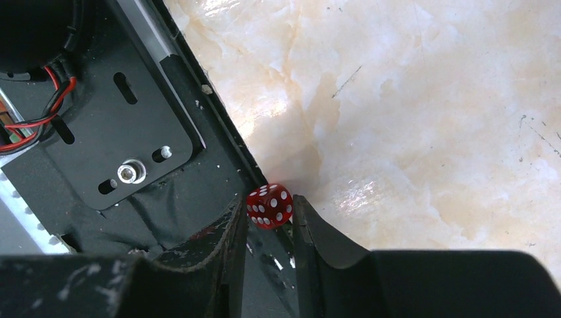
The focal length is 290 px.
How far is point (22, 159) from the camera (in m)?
0.15
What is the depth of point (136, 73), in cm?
13.5
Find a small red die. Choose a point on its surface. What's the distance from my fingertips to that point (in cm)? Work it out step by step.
Where the fingertips would meet: at (273, 200), depth ≈ 14.9 cm
Small red die: at (269, 199), depth ≈ 14.0 cm
Ahead = object depth − fingertip depth = 14.0 − 14.9 = -0.9 cm
Right of the fingertips ≈ -0.2 cm
Down from the fingertips ≈ -0.2 cm
Straight-line distance = √(ahead² + right² + down²) = √((-0.9)² + (-0.2)² + (-0.2)²) = 0.9 cm
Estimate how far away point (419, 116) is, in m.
0.14
